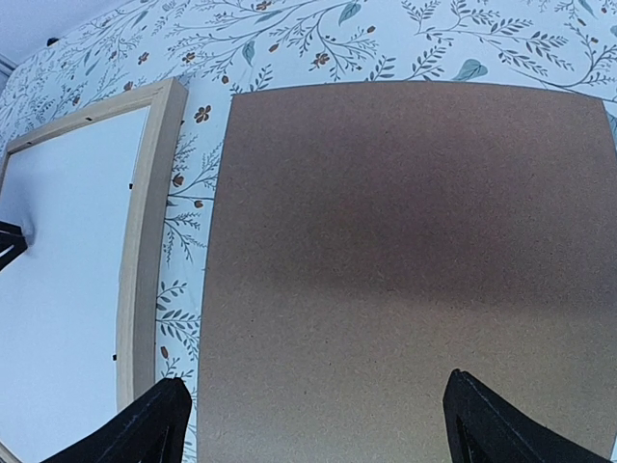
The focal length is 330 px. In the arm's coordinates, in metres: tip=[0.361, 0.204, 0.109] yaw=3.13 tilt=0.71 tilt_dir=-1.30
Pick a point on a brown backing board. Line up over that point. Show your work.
Brown backing board: pixel (412, 231)
Where the gripper would land: (353, 354)
Error right in the image ≈ 0.039 m
Error up in the image ≈ 0.072 m
Image right, in the arm's axes = (cos(yaw), sin(yaw)) = (cos(3.13), sin(3.13)) = (-1.000, 0.012)
Image up, in the arm's axes = (-sin(yaw), cos(yaw)) = (-0.012, -1.000)
Move = error right × image right + error up × image up = 0.039 × (-1.000, 0.012) + 0.072 × (-0.012, -1.000) = (-0.040, -0.072) m
Target = tip + move = (0.361, 0.204) + (-0.040, -0.072) = (0.321, 0.132) m
Distance to move = √((-0.040)² + (-0.072)²) = 0.082 m
Lined up before moving (within 0.02 m)? 0.082 ≥ 0.02, so no
